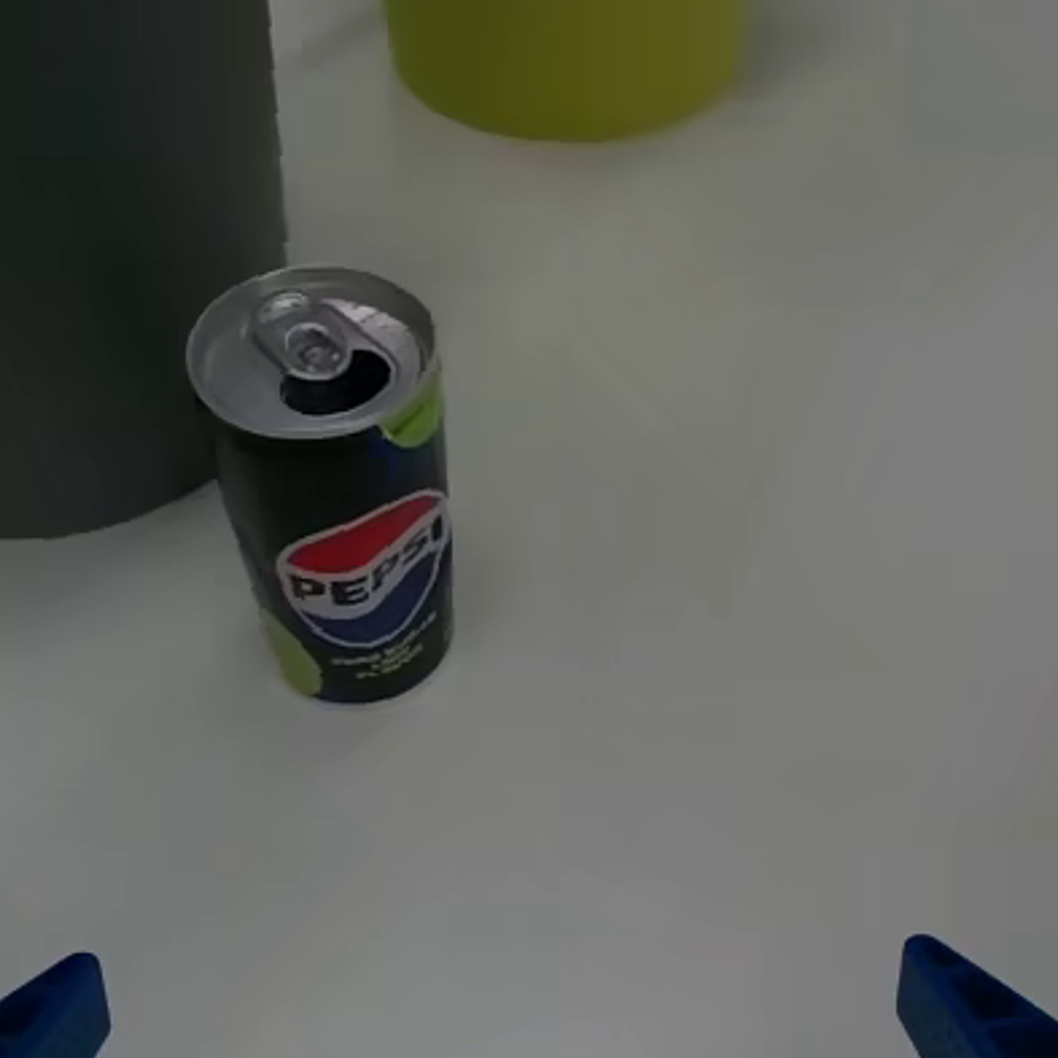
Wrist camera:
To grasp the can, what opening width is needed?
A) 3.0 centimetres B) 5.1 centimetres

B

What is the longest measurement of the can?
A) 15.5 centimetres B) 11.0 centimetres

B

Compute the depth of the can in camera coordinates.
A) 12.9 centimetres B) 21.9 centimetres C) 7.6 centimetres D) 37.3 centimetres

B

